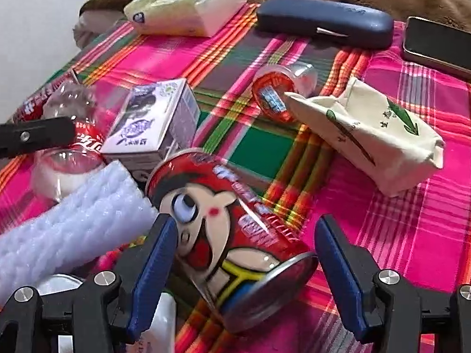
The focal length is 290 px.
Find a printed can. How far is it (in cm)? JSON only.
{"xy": [248, 265], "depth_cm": 10.5}
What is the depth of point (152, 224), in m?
0.115
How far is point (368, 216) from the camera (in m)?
0.153
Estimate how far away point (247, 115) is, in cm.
22.6
